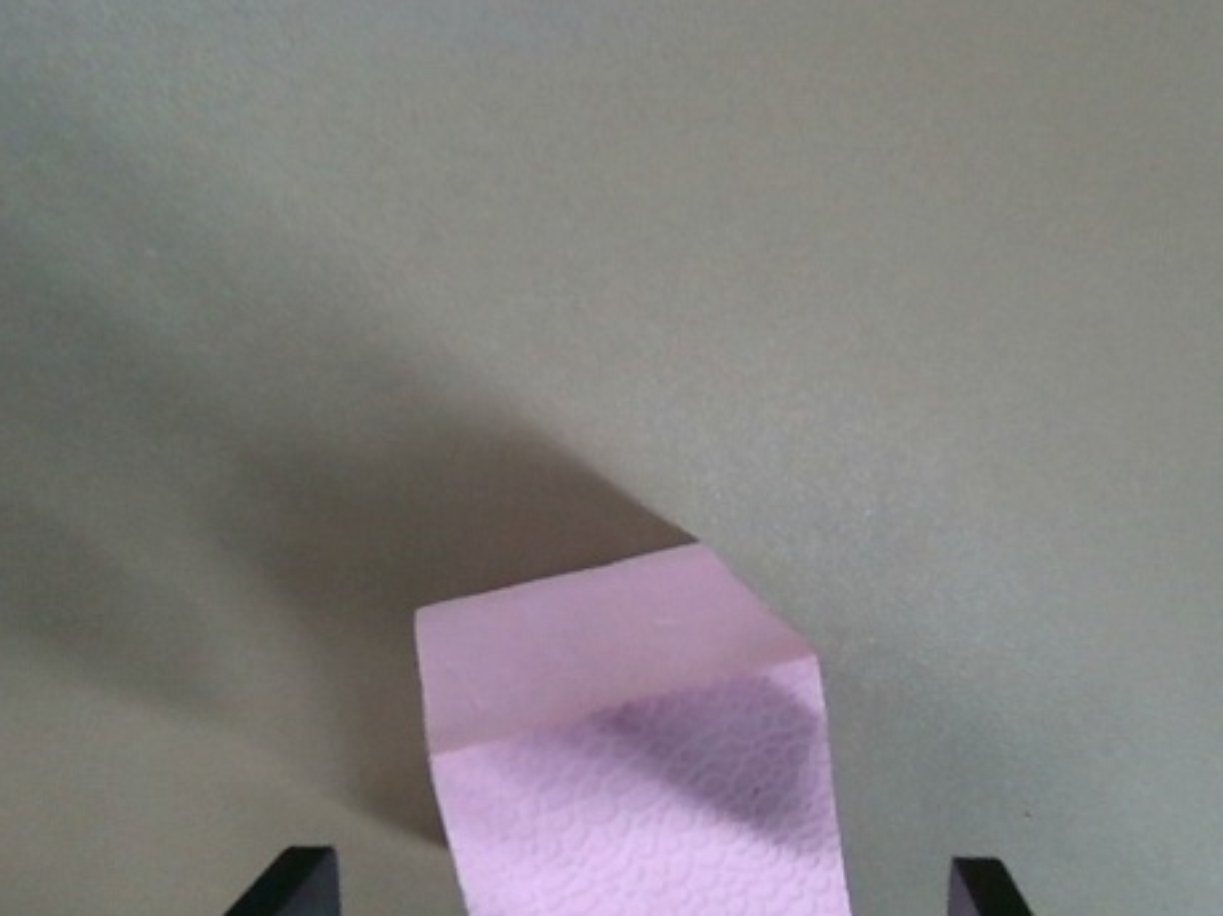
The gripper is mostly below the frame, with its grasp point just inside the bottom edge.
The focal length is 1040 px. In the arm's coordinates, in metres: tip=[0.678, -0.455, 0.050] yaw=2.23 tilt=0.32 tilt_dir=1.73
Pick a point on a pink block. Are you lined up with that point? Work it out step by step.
Pink block: pixel (636, 799)
Where the gripper would land: (645, 907)
Gap right in the picture: about -0.001 m
Gap up in the picture: about 0.021 m
Picture right, in the arm's axes = (cos(yaw), sin(yaw)) = (cos(2.23), sin(2.23)) = (-0.612, 0.790)
Picture up, in the arm's axes = (-sin(yaw), cos(yaw)) = (-0.790, -0.612)
Move = gap right * picture right + gap up * picture up = -0.001 * (-0.612, 0.790) + 0.021 * (-0.790, -0.612) = (-0.016, -0.014) m
Goal = tip + move = (0.678, -0.455) + (-0.016, -0.014) = (0.662, -0.469) m
Length of the move = sqrt((-0.016)^2 + (-0.014)^2) = 0.021 m
Lined up (within 0.02 m)? 0.021 >= 0.02, so no
